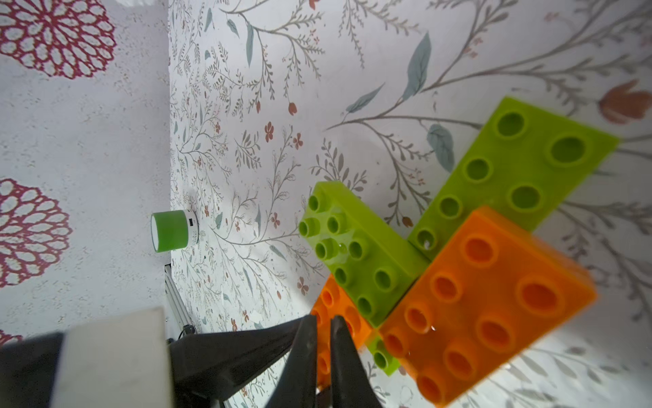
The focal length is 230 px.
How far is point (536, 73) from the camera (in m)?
0.086
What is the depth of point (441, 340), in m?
0.081
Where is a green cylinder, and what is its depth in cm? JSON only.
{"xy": [170, 231], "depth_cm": 36.5}
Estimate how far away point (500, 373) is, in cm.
10.1
